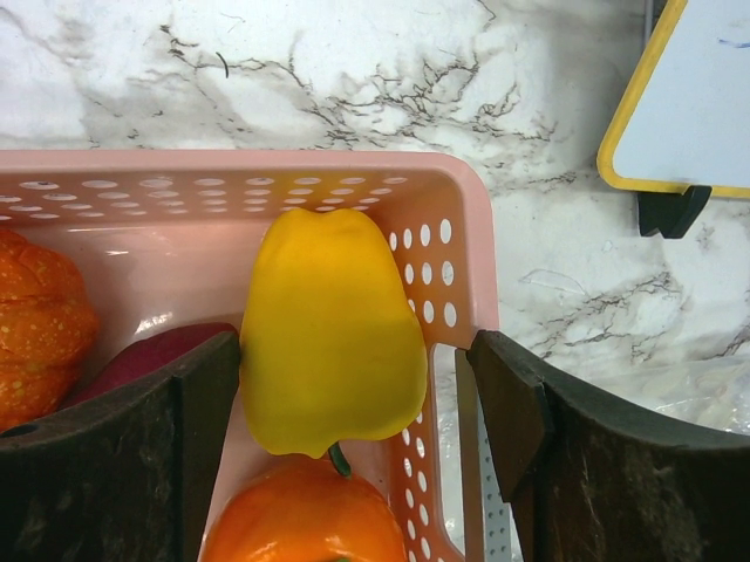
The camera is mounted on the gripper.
<question>Does the orange fruit near (305,515) sit on the left-hand side of the gripper in this picture?</question>
<answer>yes</answer>
<question>How far must the arm move sideways so the gripper is aligned with the yellow pepper near (332,338)? (in meters) Leave out the unit. Use signs: + is right.</question>
<answer>-0.008</answer>
